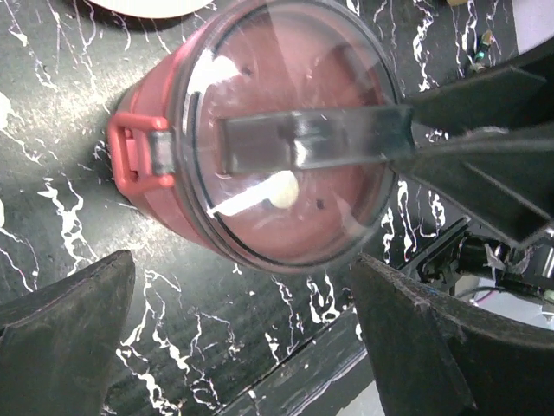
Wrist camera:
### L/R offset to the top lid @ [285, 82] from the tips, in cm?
right by 2.1 centimeters

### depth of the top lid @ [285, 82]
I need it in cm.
~18.5 centimeters

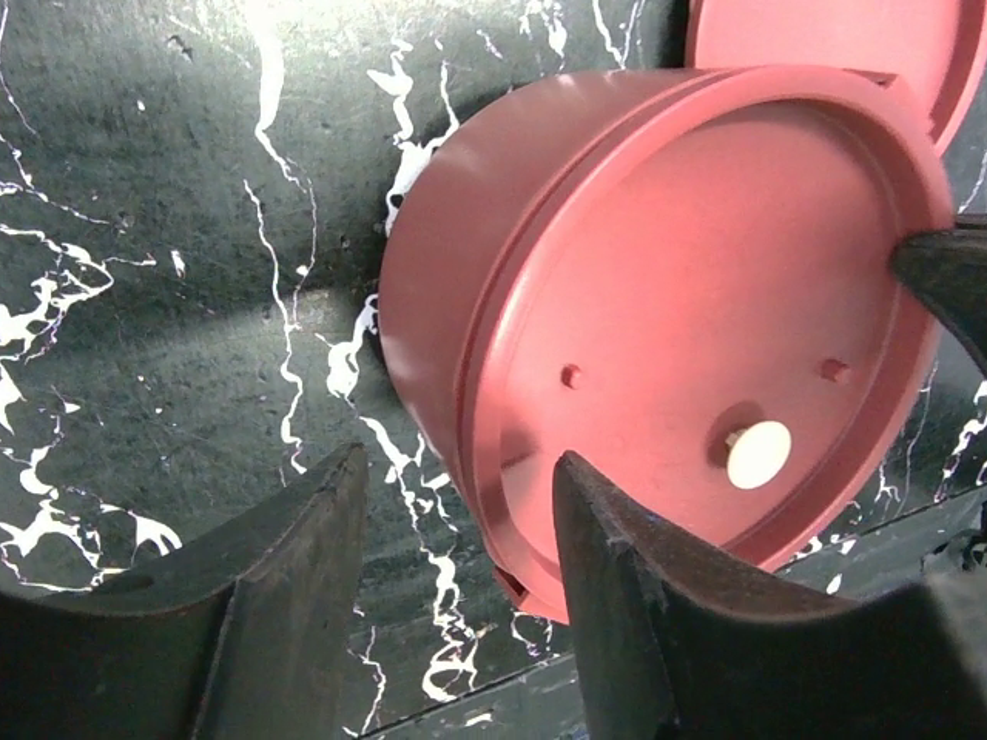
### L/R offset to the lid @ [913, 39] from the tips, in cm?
right by 18.2 centimeters

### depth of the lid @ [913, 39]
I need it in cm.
~26.5 centimeters

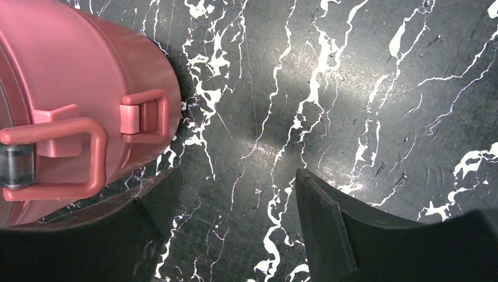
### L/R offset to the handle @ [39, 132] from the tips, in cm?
left by 7.7 centimeters

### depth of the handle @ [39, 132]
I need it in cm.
~10.1 centimeters

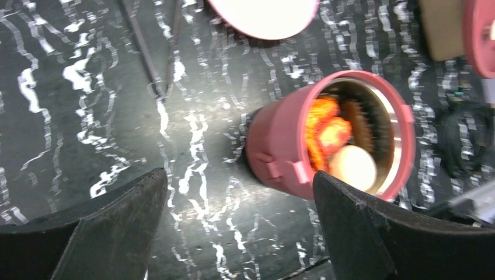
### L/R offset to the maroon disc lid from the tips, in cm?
right by 23.5 centimeters

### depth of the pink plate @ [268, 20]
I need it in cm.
~39.7 centimeters

